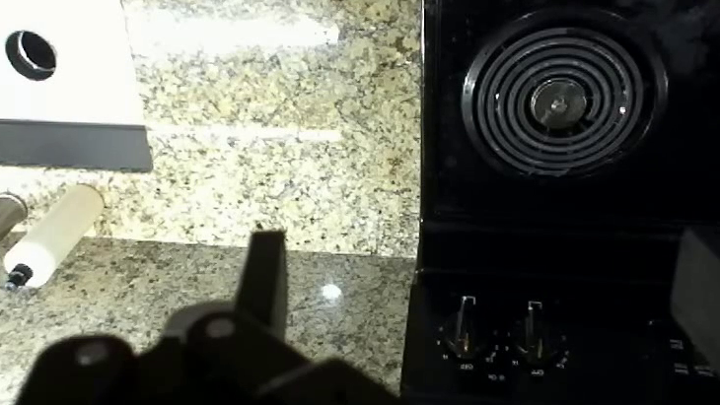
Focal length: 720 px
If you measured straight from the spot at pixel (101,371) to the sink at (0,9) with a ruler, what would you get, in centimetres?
97.8 cm
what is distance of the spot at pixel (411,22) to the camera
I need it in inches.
33.0 in
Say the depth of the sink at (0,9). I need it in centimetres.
93.5 cm
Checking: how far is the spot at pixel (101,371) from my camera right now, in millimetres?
102 mm
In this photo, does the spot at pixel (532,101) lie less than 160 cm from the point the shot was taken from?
yes
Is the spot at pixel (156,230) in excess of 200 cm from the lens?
no
